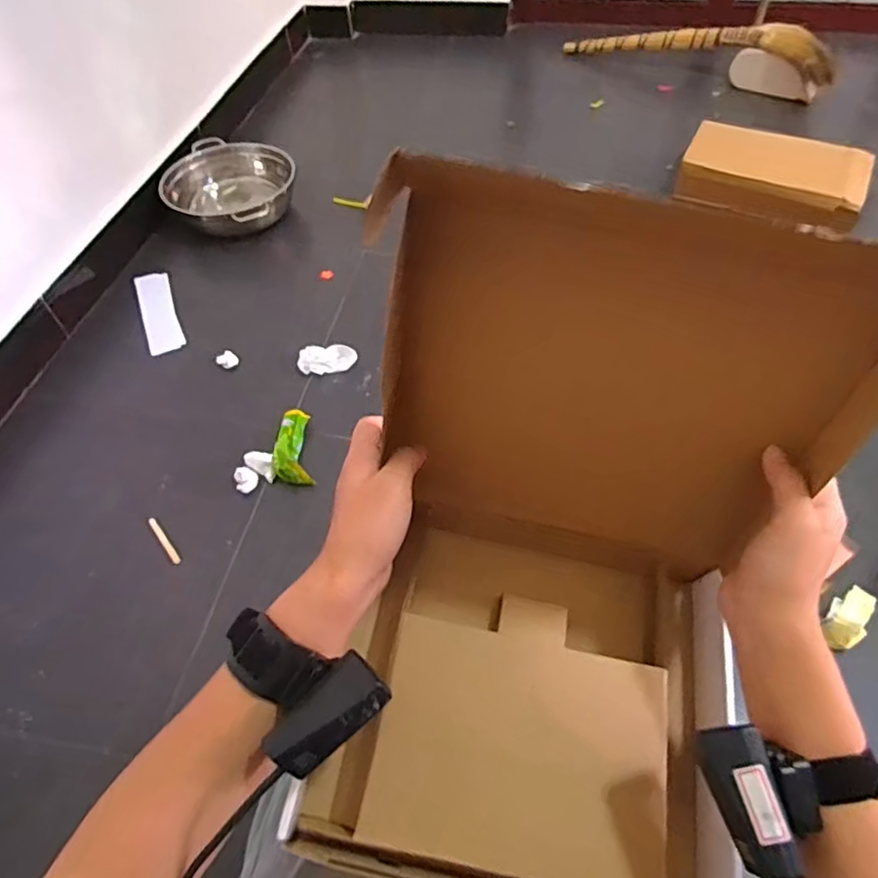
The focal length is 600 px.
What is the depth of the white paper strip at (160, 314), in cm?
141.4
